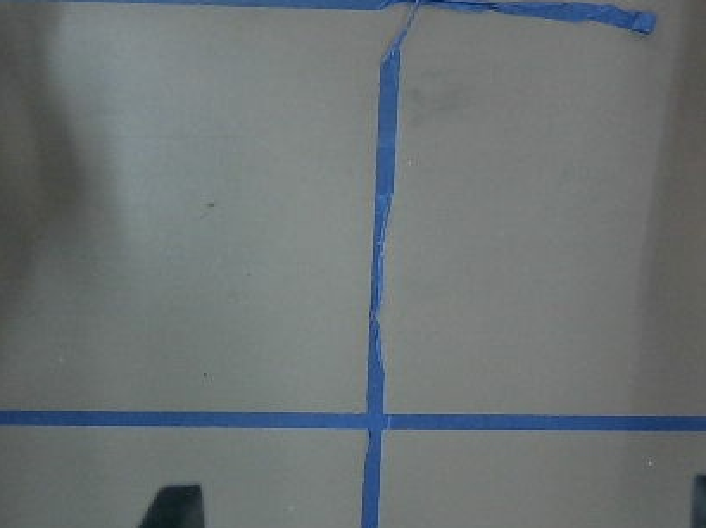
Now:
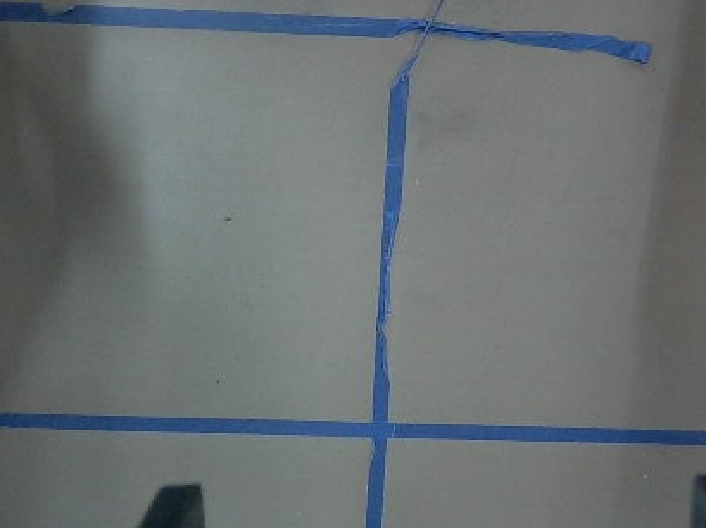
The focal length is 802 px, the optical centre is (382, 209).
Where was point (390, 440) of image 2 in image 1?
[386, 432]
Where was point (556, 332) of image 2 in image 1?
[557, 317]
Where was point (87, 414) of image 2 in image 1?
[69, 411]
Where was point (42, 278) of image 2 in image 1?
[17, 270]
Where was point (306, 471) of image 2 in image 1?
[299, 465]
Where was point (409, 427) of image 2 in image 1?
[405, 417]
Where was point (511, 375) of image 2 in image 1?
[511, 362]
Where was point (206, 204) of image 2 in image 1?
[187, 189]
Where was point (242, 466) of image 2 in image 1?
[232, 461]
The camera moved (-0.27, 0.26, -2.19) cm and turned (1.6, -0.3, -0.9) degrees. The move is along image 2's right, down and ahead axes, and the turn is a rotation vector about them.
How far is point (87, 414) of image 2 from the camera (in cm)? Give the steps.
Match in image 1: (69, 411)
Lens distortion: small
Without the rotation = (69, 411) rotated by (-1.6, 0.3, 0.9) degrees = (68, 430)
Disparity in x = 68 - 87 = -19 px
Pixels from centre = 68 - 382 = -314 px
Depth = (focal length * move right - pixels from centre * move ahead) / disparity = (802 * (-0.27) - (-314) * (-2.19)) / (-19) = (-216.54 - 687.66) / (-19) = -904.2 / (-19) = 47.6 cm
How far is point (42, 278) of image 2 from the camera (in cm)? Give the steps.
Match in image 1: (17, 270)
Lens distortion: small
Without the rotation = (17, 270) rotated by (-1.6, 0.3, 0.9) degrees = (20, 287)
Disparity in x = 20 - 42 = -22 px
Pixels from centre = 20 - 382 = -362 px
Depth = (focal length * move right - pixels from centre * move ahead) / disparity = (802 * (-0.27) - (-362) * (-2.19)) / (-22) = (-216.54 - 792.78) / (-22) = -1009.32 / (-22) = 45.9 cm
